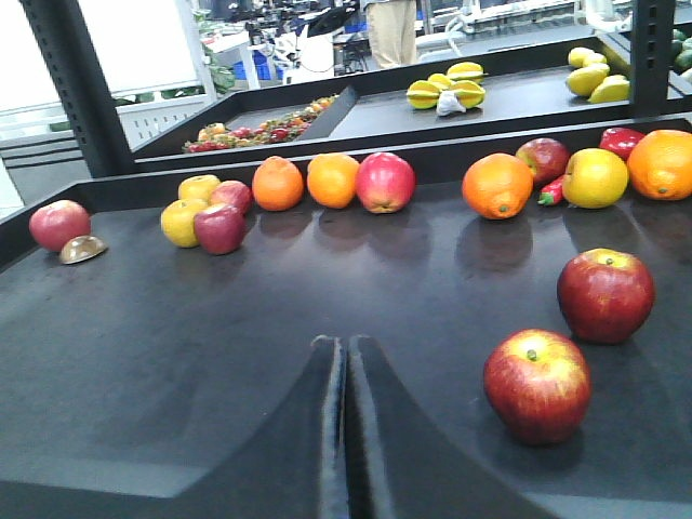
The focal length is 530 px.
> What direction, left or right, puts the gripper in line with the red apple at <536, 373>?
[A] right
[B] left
A
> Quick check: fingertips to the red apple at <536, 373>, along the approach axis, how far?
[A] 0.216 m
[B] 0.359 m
A
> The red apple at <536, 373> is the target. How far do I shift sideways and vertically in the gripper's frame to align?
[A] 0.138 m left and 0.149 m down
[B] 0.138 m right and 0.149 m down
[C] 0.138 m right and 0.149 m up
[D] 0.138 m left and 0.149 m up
B
